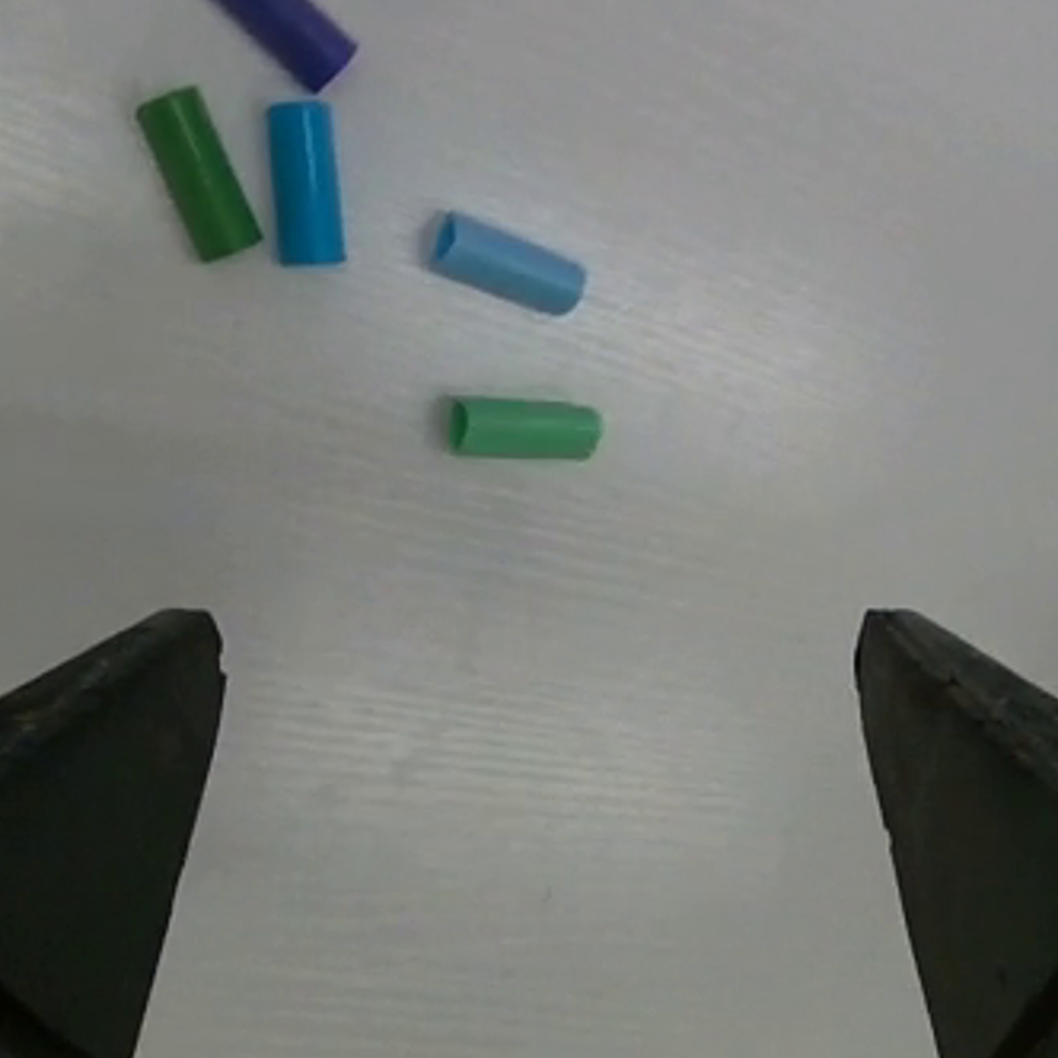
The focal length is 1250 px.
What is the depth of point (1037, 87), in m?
0.303
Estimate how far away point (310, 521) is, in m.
0.249
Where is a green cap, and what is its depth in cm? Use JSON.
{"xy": [211, 205], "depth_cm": 22.5}
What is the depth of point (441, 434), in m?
0.257
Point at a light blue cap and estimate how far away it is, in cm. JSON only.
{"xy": [473, 253], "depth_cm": 24.6}
